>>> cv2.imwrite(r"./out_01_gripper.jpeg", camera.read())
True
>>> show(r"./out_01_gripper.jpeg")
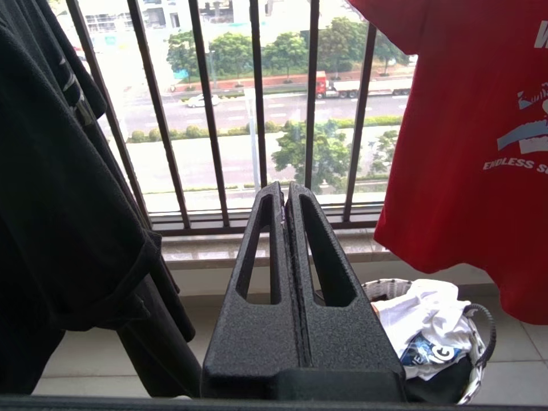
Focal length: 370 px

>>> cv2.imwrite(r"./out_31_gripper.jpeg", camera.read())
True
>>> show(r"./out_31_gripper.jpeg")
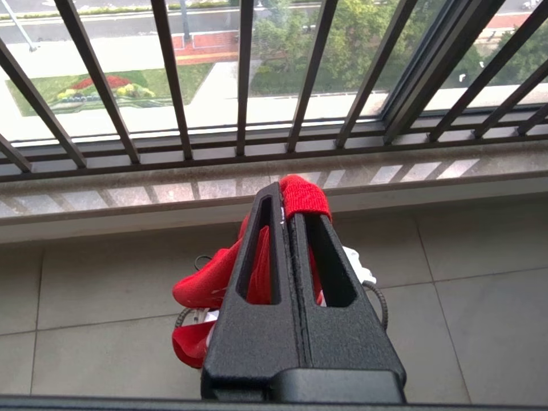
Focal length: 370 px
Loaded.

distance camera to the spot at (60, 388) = 1024 millimetres
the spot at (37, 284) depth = 1099 millimetres
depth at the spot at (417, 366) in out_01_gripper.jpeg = 816 millimetres
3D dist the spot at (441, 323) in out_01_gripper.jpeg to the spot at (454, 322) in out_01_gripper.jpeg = 27 millimetres
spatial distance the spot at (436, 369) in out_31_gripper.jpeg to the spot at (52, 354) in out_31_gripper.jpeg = 1164 millimetres
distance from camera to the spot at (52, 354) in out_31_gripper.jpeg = 1045 millimetres
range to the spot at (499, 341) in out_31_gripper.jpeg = 1253 millimetres
